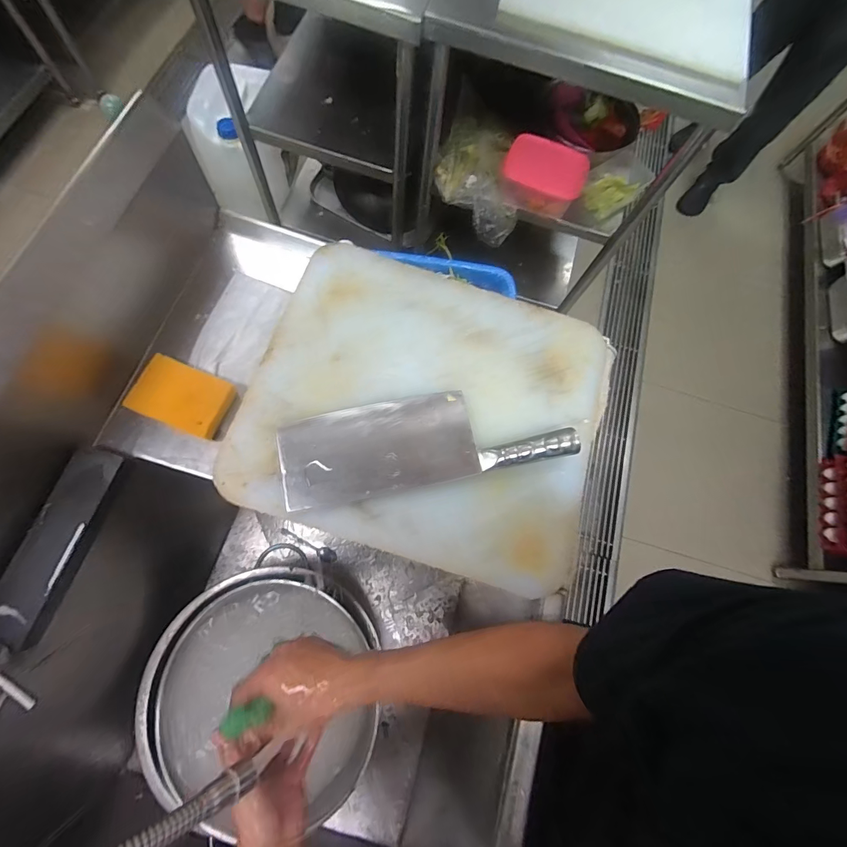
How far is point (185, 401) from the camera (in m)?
0.442
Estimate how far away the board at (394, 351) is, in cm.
45.9
